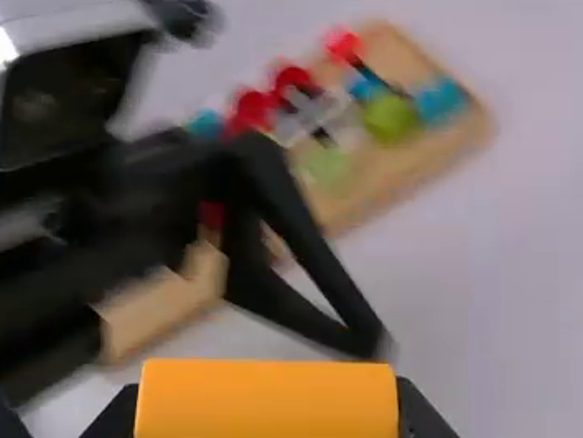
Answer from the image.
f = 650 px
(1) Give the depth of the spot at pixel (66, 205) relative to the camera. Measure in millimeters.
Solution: 190
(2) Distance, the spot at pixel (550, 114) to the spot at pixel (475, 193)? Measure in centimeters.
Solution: 7.9
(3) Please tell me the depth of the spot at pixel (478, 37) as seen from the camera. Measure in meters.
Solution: 0.556
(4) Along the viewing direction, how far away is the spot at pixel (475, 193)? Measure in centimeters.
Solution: 43.2
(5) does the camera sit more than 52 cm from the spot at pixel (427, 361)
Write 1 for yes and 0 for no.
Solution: 0
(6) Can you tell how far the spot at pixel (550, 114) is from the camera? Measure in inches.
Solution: 17.5
